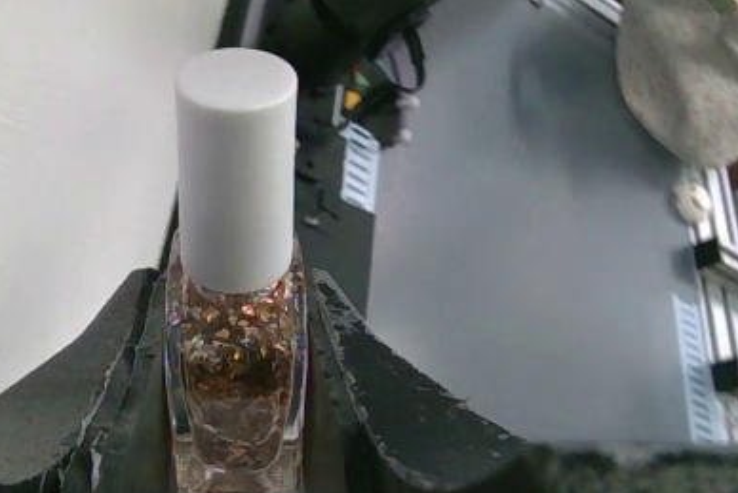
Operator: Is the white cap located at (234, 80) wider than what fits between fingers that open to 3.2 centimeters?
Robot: no
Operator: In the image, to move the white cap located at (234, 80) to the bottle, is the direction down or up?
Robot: down
